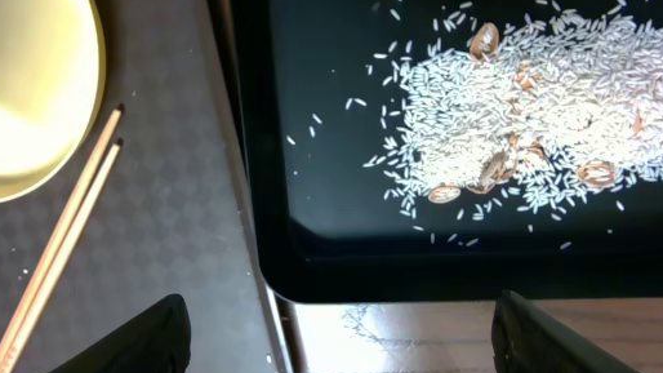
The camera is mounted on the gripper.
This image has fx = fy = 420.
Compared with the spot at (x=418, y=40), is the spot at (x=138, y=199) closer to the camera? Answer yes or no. No
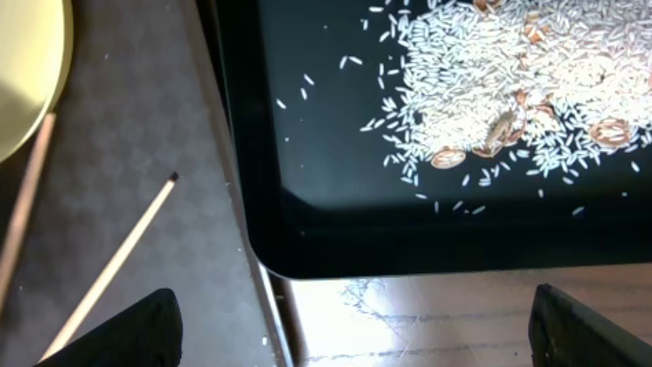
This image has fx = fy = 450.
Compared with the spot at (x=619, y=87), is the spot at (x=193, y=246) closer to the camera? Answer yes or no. No
